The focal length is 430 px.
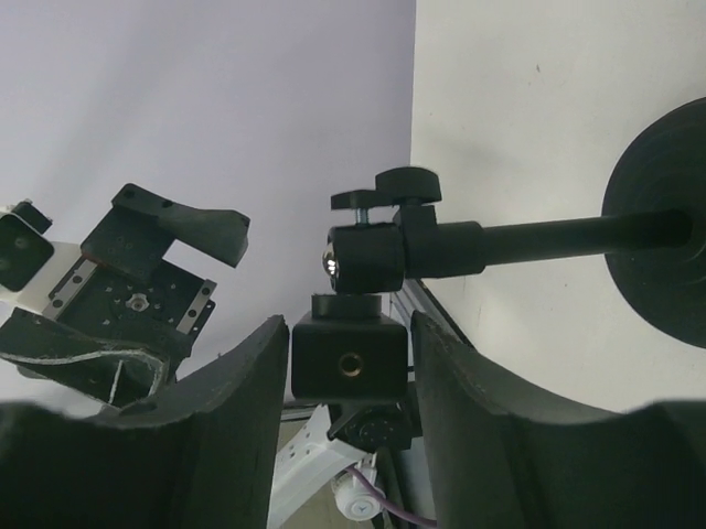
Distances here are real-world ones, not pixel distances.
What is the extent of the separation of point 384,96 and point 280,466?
53.3 cm

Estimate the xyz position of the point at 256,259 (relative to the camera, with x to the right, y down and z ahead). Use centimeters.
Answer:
(-16.4, -1.8, 72.4)

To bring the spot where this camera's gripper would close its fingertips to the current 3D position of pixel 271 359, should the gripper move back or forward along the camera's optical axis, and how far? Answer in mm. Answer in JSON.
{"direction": "back", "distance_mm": 34}

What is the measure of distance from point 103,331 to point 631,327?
1.087ft

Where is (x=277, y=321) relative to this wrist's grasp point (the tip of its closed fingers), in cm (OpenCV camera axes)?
(-2.2, -0.2, -1.7)

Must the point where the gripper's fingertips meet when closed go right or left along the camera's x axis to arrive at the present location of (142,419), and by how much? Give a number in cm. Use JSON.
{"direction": "left", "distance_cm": 3.0}

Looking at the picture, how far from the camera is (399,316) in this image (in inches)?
29.60

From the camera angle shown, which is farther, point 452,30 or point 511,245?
point 452,30

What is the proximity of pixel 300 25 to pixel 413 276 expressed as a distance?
56.3 cm

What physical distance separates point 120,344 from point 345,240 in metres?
0.146

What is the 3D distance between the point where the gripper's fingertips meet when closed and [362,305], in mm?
7

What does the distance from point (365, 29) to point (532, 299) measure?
1.562 feet

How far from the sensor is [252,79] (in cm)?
61.4

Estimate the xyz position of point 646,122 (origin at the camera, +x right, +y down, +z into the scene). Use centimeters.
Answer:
(15.2, -7.7, 22.1)

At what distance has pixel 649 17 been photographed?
215 millimetres

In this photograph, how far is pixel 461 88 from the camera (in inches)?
17.19

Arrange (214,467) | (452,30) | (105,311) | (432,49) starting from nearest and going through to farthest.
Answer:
1. (214,467)
2. (105,311)
3. (452,30)
4. (432,49)

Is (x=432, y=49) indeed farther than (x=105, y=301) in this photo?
Yes

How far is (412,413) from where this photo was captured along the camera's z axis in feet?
1.521

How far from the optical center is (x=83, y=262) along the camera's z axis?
0.300m

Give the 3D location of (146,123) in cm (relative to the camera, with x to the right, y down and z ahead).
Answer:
(-29.8, -21.0, 61.3)

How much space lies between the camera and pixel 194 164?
0.646 meters

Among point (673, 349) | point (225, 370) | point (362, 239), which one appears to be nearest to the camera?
point (225, 370)

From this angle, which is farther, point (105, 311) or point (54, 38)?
point (54, 38)

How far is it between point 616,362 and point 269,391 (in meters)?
0.231

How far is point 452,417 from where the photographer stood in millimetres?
88

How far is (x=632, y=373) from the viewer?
24.3 cm
